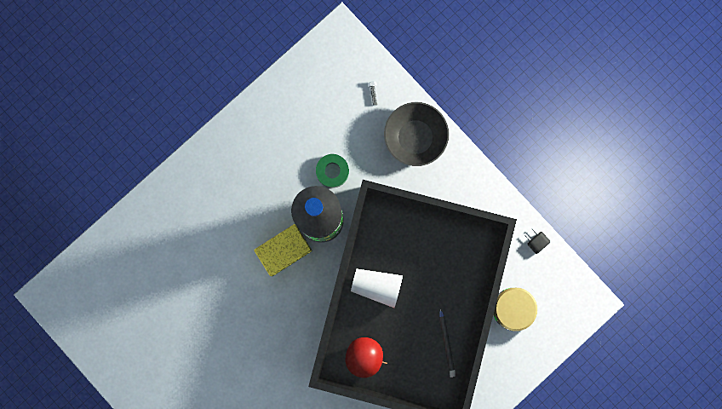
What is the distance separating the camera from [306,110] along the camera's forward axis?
2.051m

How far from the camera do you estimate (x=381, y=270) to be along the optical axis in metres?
2.018

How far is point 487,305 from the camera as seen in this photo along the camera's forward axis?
190.9 centimetres

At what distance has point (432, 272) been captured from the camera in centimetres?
201.7

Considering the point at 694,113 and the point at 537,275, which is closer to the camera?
the point at 537,275

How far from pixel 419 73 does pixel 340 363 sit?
115.3 cm

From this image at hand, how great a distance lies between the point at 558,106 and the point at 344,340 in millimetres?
1200

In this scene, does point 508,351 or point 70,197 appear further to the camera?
point 70,197

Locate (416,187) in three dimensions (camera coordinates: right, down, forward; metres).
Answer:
(0.112, -0.033, 2.036)

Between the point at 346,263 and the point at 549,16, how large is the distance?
1334mm

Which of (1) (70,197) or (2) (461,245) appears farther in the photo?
(1) (70,197)

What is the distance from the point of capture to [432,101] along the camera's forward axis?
6.731 feet

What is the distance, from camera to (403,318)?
200.9cm

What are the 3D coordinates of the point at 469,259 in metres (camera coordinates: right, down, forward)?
(0.216, 0.109, 2.019)

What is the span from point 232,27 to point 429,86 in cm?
59.0

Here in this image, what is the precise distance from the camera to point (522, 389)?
78.66 inches

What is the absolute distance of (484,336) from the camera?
188.9 cm
